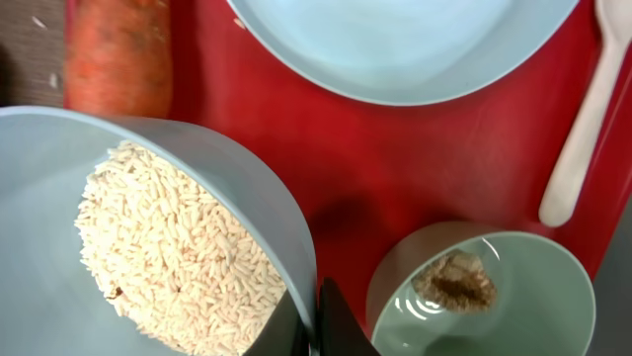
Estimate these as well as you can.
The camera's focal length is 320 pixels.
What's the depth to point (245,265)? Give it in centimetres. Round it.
12 centimetres
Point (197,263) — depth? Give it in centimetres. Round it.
12 centimetres
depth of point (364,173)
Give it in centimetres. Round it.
18 centimetres
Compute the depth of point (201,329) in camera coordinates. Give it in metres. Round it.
0.13 metres
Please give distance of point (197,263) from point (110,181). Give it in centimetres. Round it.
4 centimetres
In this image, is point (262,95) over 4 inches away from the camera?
Yep
